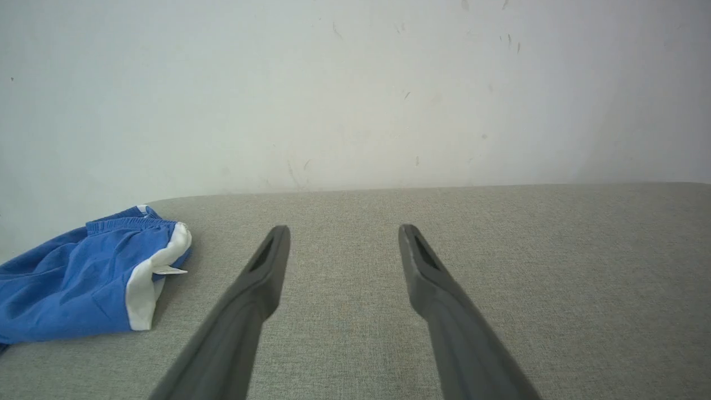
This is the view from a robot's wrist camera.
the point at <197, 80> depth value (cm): 45.0
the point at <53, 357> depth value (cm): 24.0
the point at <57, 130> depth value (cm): 50.6
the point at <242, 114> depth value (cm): 48.3
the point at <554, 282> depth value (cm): 25.1
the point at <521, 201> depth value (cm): 36.8
